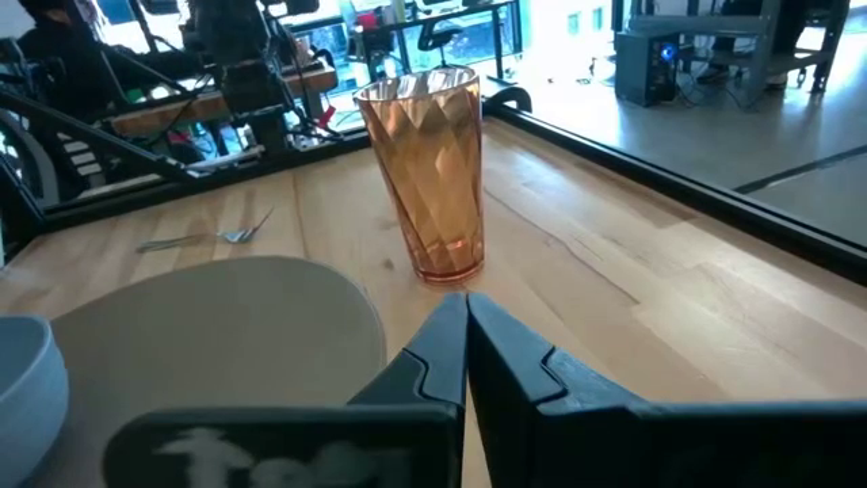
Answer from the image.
### Gripper needs to go left or right to reach the blue bowl near (34,381)?
Left, that's it.

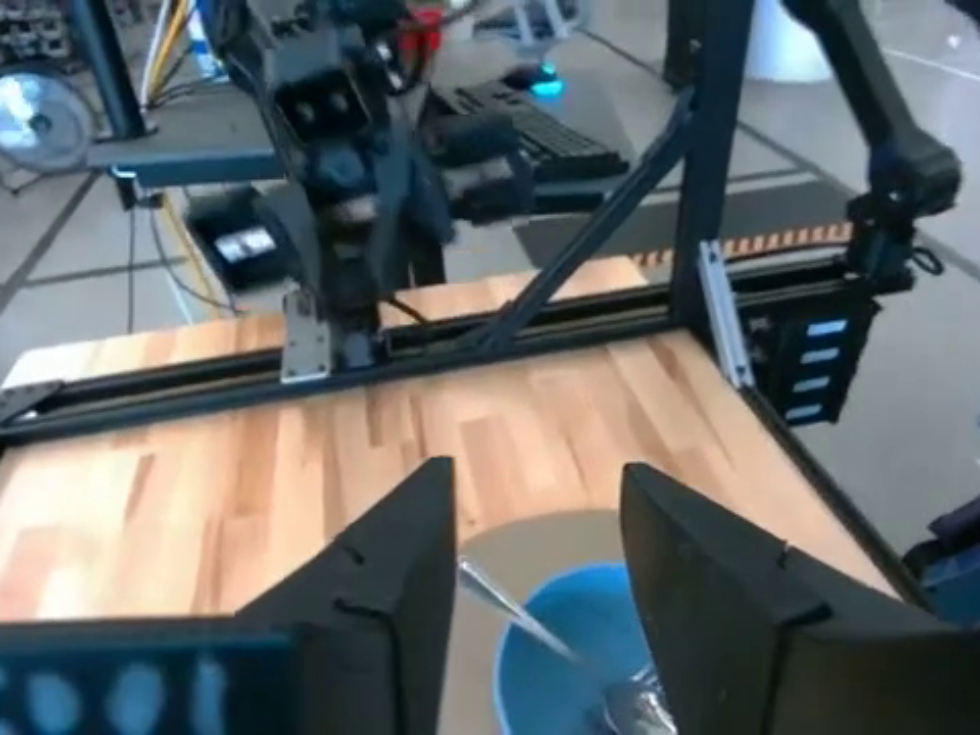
### Gripper needs to go left or right to reach the blue bowl near (582,603)?
Right, that's it.

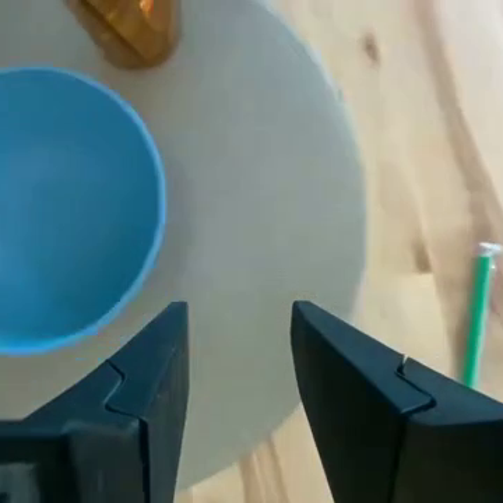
### Gripper needs to go left or right to reach the blue bowl near (21,203)?
Left, that's it.

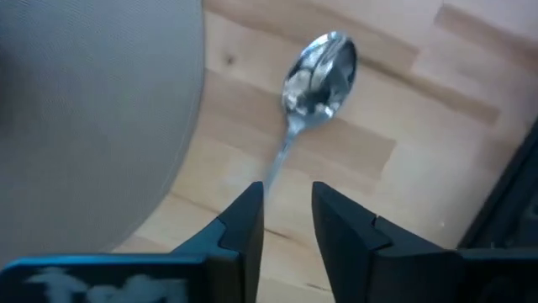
### Gripper needs to go left or right to reach the round grey placemat near (102,58)?
Left, that's it.

